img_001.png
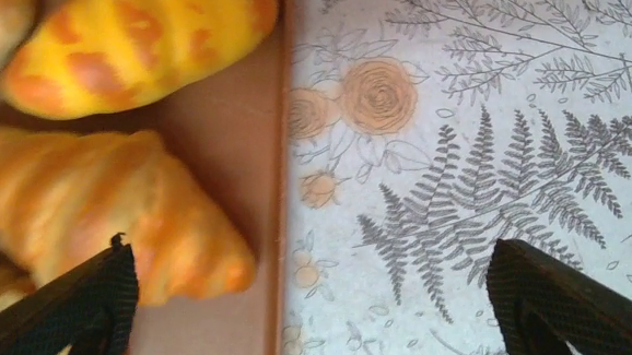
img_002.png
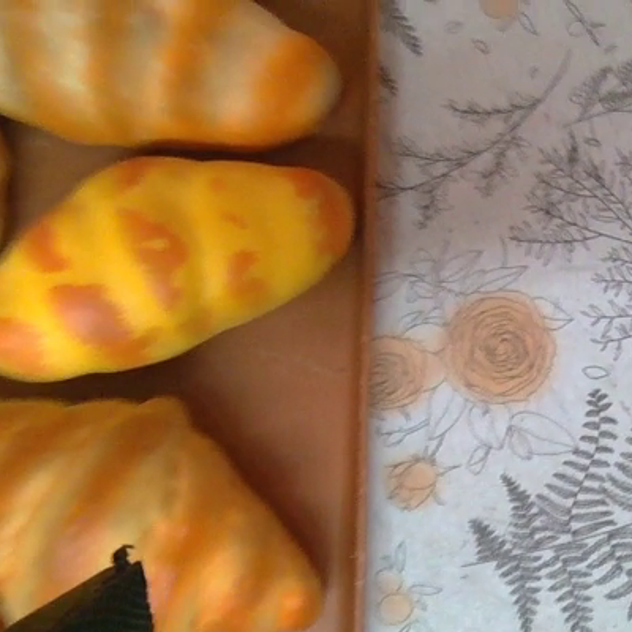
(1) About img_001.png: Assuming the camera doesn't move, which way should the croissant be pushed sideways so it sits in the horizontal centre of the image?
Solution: Right
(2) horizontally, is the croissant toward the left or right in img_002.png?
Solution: Left
